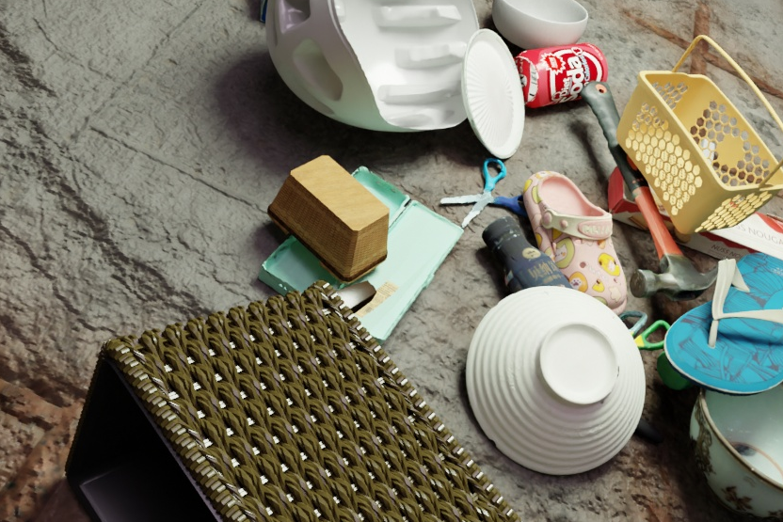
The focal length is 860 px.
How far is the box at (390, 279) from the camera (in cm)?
84.8
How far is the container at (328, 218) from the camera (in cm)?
80.6
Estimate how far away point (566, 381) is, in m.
0.750
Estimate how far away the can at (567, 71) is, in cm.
115.4
